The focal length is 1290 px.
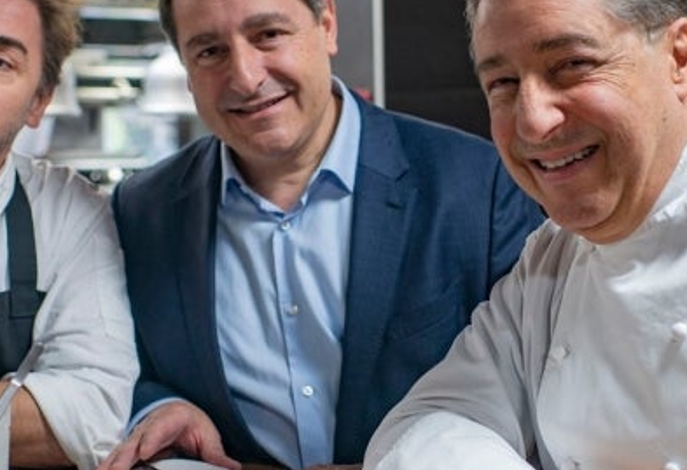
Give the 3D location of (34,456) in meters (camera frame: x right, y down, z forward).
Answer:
(-0.51, 0.37, 2.09)

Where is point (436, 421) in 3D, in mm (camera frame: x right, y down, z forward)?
(125, 254, 1745)

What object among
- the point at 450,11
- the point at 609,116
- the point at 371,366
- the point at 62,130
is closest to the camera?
the point at 609,116

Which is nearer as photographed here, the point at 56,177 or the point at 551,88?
the point at 551,88

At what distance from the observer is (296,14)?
7.97ft

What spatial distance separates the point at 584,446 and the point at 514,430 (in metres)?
0.14

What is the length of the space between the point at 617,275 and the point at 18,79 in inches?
48.1

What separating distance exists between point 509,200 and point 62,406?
35.5 inches

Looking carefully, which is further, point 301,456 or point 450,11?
point 450,11

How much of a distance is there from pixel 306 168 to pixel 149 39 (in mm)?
4815

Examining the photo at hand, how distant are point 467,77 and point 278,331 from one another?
233cm

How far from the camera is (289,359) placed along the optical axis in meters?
2.37

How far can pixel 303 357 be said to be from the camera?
2371 millimetres

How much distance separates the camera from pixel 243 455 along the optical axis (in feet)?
7.66

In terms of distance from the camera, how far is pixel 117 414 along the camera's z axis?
86.4 inches

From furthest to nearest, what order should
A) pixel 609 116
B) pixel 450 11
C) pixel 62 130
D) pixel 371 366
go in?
pixel 62 130
pixel 450 11
pixel 371 366
pixel 609 116

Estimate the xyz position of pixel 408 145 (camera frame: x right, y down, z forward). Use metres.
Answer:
(0.12, -0.17, 2.49)

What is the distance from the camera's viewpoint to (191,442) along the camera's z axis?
218 centimetres

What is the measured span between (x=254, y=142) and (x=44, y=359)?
552mm

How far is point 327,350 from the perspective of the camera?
2368mm

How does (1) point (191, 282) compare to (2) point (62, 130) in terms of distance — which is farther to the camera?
(2) point (62, 130)

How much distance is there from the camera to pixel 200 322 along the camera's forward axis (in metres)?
2.35

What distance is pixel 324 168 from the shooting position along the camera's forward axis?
95.6 inches
